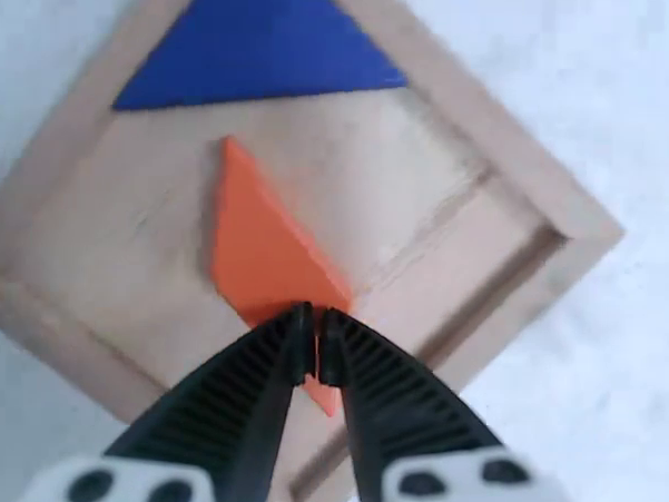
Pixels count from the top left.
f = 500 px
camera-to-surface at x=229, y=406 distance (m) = 0.092
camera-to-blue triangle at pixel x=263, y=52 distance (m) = 0.117
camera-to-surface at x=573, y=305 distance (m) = 0.134
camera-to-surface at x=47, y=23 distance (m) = 0.117
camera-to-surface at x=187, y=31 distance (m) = 0.116
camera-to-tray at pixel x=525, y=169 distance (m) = 0.124
